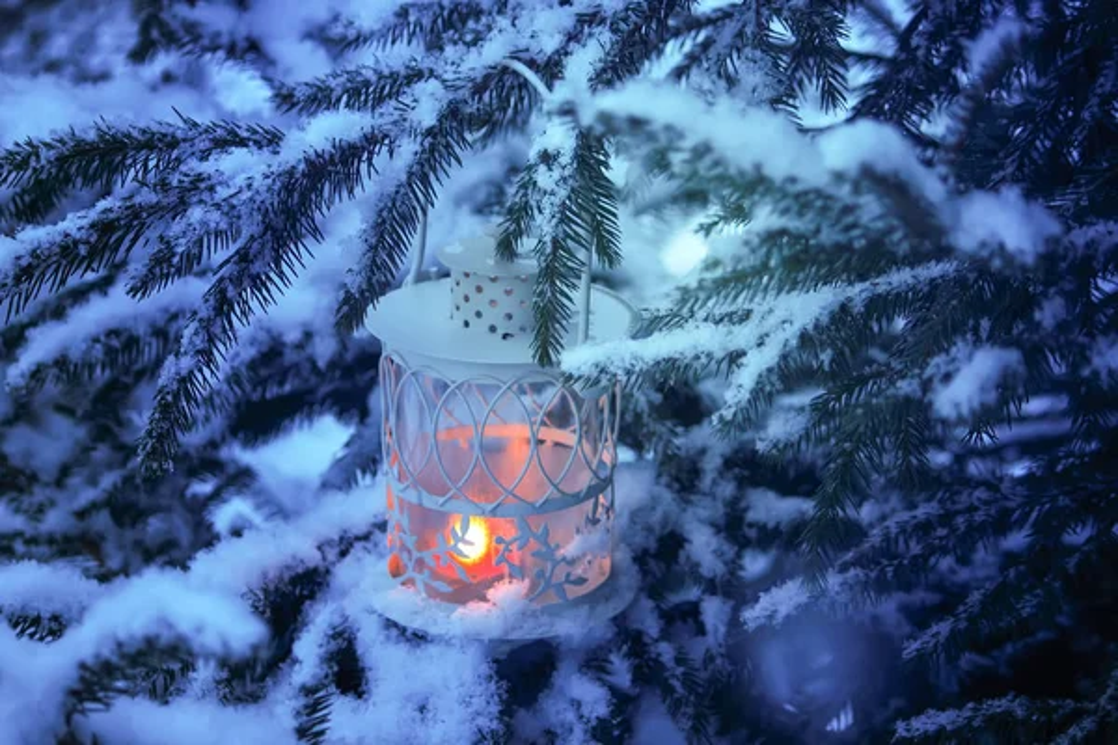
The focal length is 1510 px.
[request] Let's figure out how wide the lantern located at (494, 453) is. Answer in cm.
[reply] It measures about 11.7 cm.
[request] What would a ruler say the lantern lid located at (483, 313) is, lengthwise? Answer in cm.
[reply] Around 12.8 cm, longest side.
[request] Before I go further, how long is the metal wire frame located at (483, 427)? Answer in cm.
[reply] It measures roughly 11.6 cm.
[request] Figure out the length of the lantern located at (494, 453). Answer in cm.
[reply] Around 19.9 cm long.
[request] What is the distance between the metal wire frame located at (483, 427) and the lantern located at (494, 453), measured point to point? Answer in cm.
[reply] About 6.4 cm.
